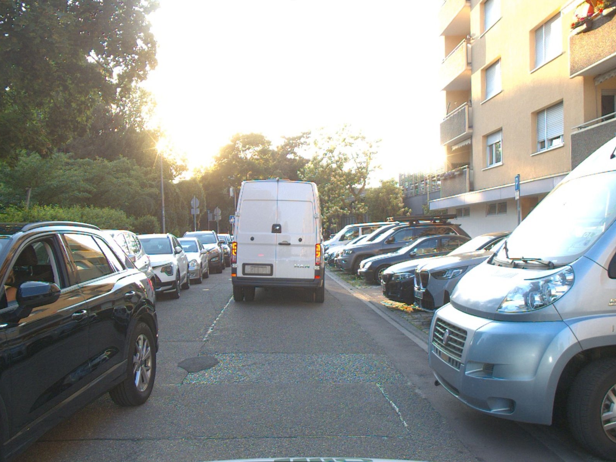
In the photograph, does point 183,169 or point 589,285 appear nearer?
point 589,285

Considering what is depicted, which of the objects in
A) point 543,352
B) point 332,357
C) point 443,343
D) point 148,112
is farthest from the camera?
point 148,112

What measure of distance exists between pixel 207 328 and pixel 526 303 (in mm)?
6438

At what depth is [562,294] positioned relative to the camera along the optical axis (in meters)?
4.45

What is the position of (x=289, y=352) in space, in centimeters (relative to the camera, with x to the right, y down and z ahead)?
(-24, 150, 805)

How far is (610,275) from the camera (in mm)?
4397

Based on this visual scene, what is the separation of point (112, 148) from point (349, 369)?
46.6m

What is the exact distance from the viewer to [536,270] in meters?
4.84

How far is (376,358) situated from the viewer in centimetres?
783

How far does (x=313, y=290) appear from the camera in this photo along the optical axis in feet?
45.2

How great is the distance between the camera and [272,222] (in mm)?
12974

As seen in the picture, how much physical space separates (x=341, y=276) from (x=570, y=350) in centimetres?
1901

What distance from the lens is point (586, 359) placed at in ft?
15.4

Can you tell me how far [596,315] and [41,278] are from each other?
394 cm

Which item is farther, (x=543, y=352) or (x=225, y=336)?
(x=225, y=336)

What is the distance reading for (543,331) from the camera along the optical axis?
14.4 ft

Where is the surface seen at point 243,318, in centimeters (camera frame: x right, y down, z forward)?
(-114, 149, 1106)

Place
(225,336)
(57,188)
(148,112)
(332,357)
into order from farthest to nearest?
(148,112), (57,188), (225,336), (332,357)

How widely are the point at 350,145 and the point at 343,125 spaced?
7.49 ft

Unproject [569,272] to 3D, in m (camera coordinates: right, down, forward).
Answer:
(1.88, 0.28, 4.53)

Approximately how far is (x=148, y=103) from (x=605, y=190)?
6707cm

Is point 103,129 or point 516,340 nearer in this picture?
point 516,340

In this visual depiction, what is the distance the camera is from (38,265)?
537 cm
